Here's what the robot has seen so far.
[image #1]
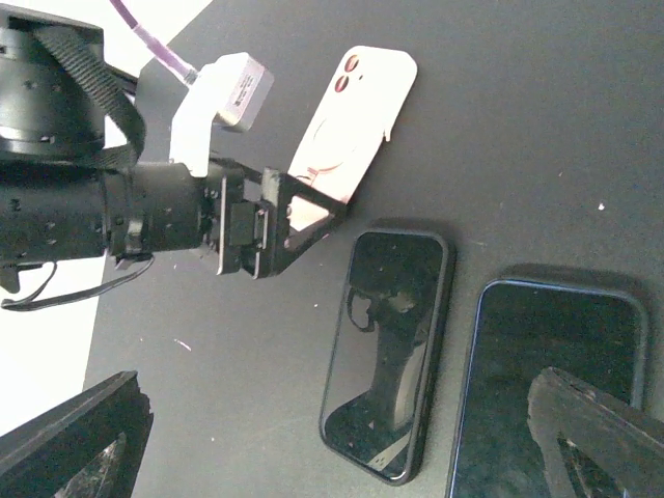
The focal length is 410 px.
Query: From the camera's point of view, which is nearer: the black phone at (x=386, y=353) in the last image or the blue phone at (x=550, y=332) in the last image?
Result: the blue phone
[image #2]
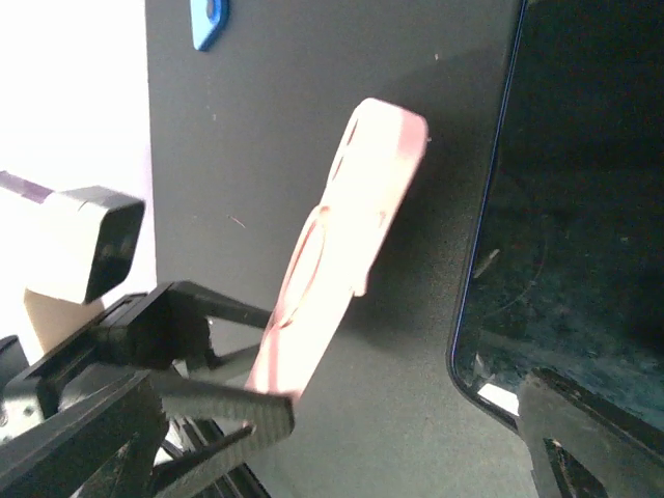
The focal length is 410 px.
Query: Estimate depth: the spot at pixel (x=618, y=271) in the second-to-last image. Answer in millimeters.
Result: 184 millimeters
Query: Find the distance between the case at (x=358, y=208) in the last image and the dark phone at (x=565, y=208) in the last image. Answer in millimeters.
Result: 61 millimeters
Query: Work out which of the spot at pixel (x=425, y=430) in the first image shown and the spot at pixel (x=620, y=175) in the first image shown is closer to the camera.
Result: the spot at pixel (x=620, y=175) in the first image shown
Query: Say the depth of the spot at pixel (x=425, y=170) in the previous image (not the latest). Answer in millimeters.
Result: 268 millimeters
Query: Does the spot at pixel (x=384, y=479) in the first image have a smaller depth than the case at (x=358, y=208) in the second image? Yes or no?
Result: no
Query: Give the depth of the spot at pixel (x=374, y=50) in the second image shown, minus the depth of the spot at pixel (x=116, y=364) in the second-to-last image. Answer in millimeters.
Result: -384 millimeters
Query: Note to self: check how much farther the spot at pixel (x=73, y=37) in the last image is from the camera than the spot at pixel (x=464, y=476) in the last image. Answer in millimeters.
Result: 406 millimeters
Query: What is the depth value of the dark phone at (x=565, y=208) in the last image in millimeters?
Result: 113 millimeters
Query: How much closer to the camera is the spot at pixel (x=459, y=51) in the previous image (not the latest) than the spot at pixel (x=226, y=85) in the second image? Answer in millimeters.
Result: 70 millimeters
